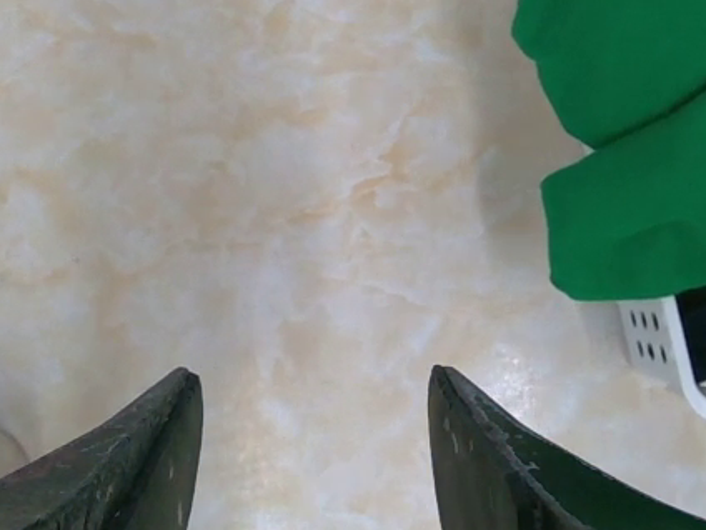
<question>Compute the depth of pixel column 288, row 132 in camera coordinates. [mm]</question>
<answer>387 millimeters.</answer>
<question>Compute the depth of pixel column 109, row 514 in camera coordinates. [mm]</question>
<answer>Depth: 82 millimeters.</answer>
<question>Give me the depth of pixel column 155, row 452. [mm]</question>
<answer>That's 104 millimeters.</answer>
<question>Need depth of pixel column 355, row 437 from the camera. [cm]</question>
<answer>Roughly 38.0 centimeters from the viewpoint.</answer>
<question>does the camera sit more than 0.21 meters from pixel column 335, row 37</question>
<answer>yes</answer>
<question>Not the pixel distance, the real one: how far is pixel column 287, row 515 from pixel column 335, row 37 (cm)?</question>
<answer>Looks like 25.7 centimeters.</answer>
